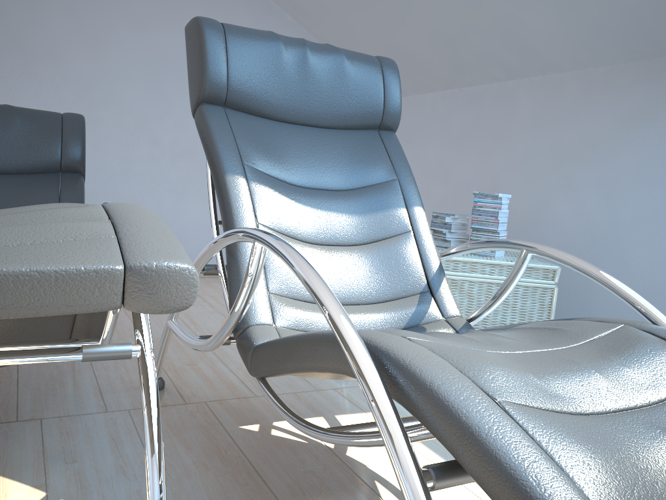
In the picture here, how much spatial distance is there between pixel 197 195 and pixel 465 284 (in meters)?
2.35

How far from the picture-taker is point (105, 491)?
4.52 ft

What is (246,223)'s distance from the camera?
1.52 m

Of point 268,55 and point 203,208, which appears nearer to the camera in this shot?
point 268,55

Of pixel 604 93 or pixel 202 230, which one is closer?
pixel 604 93

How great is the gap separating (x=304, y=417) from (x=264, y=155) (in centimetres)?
87

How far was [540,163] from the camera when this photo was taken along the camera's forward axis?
11.0ft

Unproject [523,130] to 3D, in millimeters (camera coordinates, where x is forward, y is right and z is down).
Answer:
(3459, 1145, -716)

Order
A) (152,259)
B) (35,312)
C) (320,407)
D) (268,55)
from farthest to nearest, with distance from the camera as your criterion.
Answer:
(320,407), (268,55), (152,259), (35,312)

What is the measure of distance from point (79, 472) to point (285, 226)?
0.82 meters

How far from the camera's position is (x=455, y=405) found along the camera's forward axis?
28.4 inches

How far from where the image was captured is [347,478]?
5.07 feet

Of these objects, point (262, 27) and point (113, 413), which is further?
point (262, 27)

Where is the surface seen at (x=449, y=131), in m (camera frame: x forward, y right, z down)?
(4.06, 0.82, -0.83)

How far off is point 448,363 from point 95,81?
11.9 ft

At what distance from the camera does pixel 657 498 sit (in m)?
0.70

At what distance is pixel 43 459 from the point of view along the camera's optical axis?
1.50m

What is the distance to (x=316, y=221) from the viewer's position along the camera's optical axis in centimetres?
169

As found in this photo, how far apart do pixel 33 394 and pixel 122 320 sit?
1004mm

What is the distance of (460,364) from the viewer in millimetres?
830

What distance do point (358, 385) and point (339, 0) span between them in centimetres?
261

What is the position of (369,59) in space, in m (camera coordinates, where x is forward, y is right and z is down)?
(2.02, 0.13, -0.67)

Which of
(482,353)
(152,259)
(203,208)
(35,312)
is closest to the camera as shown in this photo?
(35,312)
